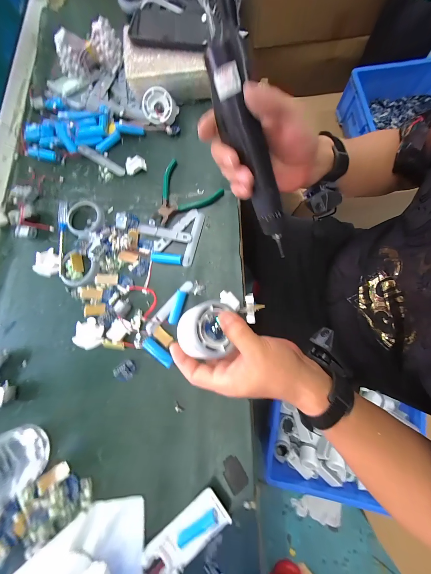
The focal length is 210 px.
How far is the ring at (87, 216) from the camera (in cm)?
35.6
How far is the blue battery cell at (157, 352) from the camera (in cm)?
30.6
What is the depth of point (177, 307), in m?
0.315
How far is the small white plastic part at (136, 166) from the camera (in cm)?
38.5
